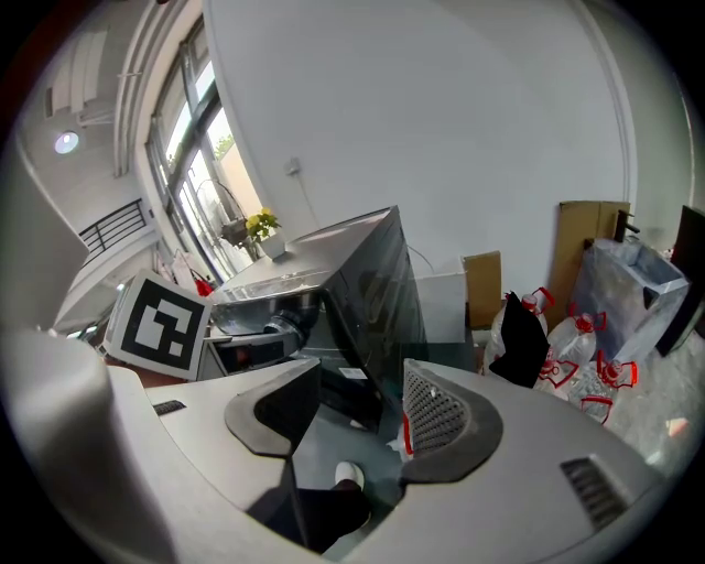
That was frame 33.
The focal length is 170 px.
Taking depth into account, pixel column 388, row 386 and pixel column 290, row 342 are 8 inches apart.
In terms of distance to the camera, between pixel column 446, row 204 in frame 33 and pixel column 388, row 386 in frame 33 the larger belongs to pixel column 446, row 204 in frame 33.
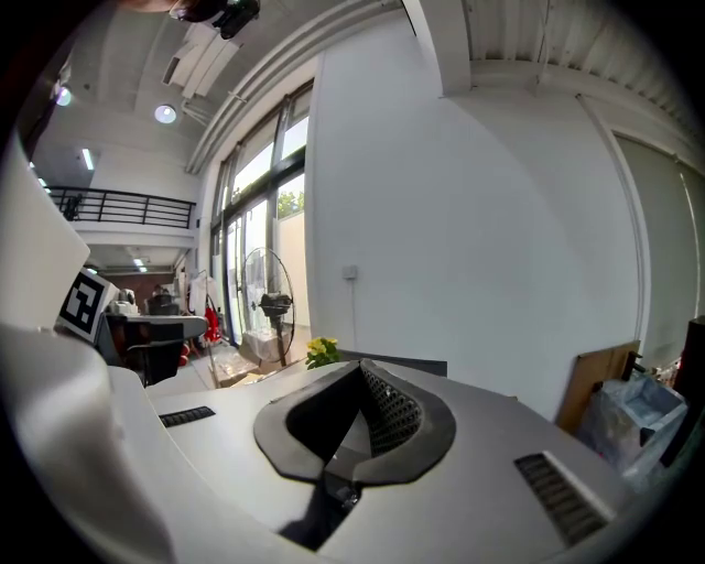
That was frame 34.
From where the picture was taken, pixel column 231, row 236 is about 102 inches away.
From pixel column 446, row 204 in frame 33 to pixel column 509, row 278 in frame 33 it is 23 inches.
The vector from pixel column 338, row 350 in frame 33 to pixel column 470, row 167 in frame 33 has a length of 35 inches.
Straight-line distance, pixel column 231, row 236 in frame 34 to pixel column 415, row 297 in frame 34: 131 inches.
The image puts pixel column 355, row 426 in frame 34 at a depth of 12 inches.
